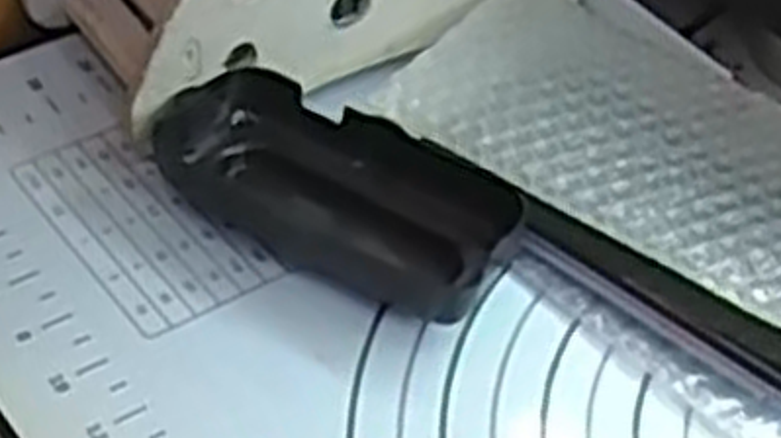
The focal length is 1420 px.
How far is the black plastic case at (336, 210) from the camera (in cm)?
42.9
